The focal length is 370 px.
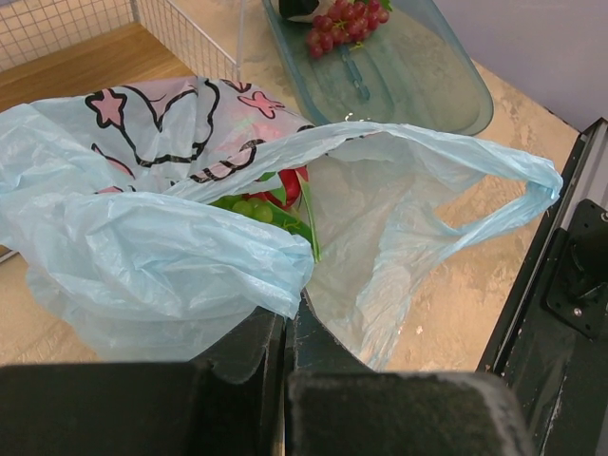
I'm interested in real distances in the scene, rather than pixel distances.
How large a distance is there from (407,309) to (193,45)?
383mm

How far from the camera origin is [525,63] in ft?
2.024

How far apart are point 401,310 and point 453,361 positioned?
75 mm

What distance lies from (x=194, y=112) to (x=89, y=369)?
0.309 m

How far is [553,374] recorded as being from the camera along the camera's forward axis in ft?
1.298

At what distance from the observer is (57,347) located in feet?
1.027

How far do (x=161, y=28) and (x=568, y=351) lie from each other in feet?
2.014

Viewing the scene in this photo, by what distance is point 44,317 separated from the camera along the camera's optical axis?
320 millimetres

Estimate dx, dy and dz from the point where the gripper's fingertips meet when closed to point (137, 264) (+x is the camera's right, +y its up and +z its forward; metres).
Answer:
(-0.053, 0.013, -0.018)

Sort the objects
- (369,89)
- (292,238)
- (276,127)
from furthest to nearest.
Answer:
(369,89) > (276,127) > (292,238)

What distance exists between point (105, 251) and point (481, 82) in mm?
486

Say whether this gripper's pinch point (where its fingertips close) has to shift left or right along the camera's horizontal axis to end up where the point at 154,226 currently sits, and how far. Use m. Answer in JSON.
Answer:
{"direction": "left", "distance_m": 0.043}

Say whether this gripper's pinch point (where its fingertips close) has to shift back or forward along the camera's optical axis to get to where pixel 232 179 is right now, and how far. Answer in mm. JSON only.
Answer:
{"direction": "forward", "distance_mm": 65}

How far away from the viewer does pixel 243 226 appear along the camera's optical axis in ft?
0.381

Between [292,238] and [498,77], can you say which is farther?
[498,77]

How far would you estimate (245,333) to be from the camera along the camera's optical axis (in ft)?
0.319

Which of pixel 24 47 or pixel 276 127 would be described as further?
pixel 24 47

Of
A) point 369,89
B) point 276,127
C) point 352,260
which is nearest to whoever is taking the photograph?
point 276,127

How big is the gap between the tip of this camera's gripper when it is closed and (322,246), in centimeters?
23.6

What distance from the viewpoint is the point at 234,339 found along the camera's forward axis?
0.304 feet

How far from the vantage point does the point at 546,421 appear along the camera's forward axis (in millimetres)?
372

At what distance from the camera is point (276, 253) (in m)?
0.115

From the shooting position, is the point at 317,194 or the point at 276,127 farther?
the point at 317,194

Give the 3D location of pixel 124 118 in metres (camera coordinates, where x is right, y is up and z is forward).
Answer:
(-0.132, 0.080, 0.262)

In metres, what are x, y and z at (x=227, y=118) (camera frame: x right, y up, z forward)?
(-0.075, 0.102, 0.335)

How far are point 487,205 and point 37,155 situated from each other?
0.479 m

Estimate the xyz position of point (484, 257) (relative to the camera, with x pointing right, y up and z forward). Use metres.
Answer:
(0.212, -0.033, 0.449)
